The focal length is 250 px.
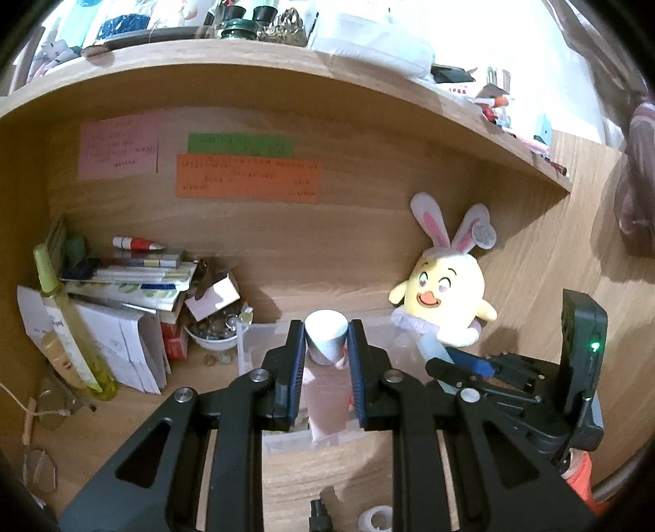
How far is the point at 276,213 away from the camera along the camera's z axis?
0.362 metres

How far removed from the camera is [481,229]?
39.7 cm

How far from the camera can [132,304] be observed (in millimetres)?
213

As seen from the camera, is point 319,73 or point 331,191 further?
point 331,191

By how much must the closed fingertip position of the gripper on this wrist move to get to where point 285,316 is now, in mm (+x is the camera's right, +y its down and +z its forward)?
(-76, 62, 324)

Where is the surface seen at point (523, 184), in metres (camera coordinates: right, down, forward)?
(0.344, -0.139, 0.324)

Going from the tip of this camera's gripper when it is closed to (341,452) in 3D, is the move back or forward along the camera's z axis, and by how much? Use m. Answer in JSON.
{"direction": "forward", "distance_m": 0.109}

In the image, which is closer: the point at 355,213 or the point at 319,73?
the point at 319,73

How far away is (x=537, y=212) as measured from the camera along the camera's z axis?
30.4cm

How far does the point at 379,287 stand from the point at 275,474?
1.265ft

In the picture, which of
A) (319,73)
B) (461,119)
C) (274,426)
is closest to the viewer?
(274,426)

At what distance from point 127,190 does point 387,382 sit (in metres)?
0.387

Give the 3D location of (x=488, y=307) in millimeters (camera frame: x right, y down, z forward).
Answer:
(261, 69, 341)

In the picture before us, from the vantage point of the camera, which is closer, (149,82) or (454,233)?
(149,82)

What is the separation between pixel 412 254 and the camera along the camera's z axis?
48.3cm

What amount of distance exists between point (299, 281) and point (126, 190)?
32.2 centimetres

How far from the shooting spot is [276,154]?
1.045ft

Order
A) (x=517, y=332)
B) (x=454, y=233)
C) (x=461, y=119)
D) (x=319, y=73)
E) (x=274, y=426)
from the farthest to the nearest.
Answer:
(x=454, y=233), (x=517, y=332), (x=461, y=119), (x=319, y=73), (x=274, y=426)

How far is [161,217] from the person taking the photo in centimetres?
30.3

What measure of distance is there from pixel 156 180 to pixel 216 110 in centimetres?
12.6

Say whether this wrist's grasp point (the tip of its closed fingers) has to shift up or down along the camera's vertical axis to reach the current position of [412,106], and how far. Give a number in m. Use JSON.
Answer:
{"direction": "up", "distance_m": 0.138}

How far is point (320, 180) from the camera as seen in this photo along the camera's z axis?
0.358 m

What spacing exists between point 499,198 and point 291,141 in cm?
38.1

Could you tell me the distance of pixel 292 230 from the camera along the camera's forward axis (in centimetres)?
38.4

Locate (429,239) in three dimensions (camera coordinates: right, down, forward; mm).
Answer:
(207, -51, 477)

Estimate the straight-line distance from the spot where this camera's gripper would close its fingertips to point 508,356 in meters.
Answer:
0.199

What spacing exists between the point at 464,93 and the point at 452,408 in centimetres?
19.8
